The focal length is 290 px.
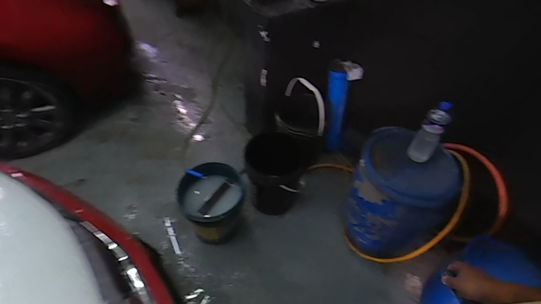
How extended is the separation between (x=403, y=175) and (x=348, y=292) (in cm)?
69.1

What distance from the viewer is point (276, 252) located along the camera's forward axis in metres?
1.537

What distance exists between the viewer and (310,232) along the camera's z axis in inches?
61.62

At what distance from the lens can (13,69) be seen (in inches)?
68.50

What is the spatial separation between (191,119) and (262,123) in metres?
0.580

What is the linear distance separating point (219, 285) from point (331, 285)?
1.825 feet

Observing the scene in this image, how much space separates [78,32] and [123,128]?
0.657 metres

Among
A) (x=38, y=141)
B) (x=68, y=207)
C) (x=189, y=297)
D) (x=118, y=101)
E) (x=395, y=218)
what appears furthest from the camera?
(x=118, y=101)

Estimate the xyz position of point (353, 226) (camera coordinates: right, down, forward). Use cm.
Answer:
(40.3, 36.3, 142.2)

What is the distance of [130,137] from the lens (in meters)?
2.041

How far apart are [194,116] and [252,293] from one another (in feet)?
4.182

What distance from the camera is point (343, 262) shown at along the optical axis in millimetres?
1514

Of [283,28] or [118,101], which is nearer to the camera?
[283,28]

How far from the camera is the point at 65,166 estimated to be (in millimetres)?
1889

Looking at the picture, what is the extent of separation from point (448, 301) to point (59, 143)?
2346 millimetres

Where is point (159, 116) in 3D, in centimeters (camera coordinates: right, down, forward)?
(-79.8, -25.8, 210.9)

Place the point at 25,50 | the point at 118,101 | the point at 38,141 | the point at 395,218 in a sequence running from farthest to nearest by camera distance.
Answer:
the point at 118,101 → the point at 38,141 → the point at 25,50 → the point at 395,218

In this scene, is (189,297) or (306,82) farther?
(306,82)

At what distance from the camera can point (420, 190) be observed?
3.669 feet

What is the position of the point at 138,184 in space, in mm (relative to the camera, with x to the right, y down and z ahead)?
(-826, 204, 1840)

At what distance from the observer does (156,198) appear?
156.7 cm

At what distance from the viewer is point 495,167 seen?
3.995 feet

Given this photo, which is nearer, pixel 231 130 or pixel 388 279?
pixel 388 279
